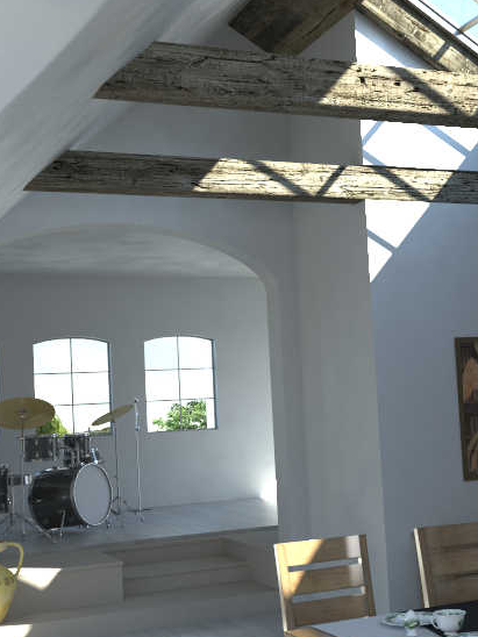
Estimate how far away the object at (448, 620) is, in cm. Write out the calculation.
Edges: (431, 616), (464, 616)
Physical size ≈ 12.7 cm
Size in the image = 464 - 431 = 33 px
Focal length ≈ 1030 px
Depth = focal length · physical size / size in the image = 1030 · 12.7 / 33 = 396.4 cm
